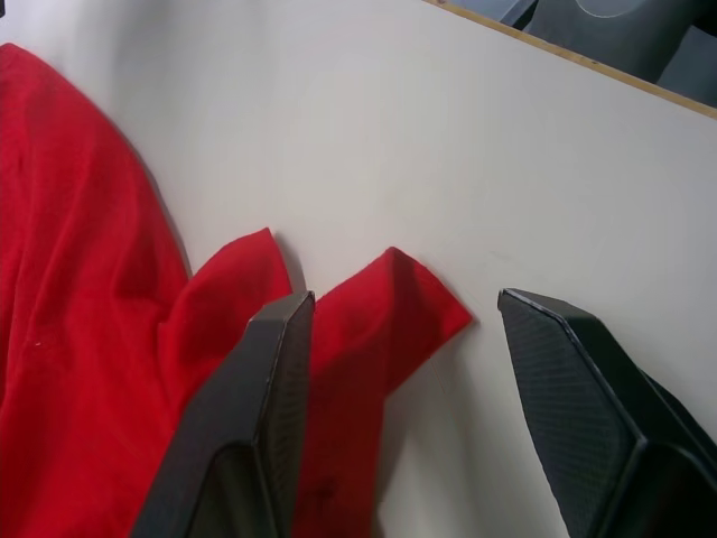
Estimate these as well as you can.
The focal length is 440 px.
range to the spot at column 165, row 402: 12.6 centimetres
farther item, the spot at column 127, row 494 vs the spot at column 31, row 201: the spot at column 31, row 201
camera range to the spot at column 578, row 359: 6.7 centimetres
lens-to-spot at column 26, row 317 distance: 18.0 centimetres
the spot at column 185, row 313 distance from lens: 12.9 centimetres
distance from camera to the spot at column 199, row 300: 13.0 centimetres
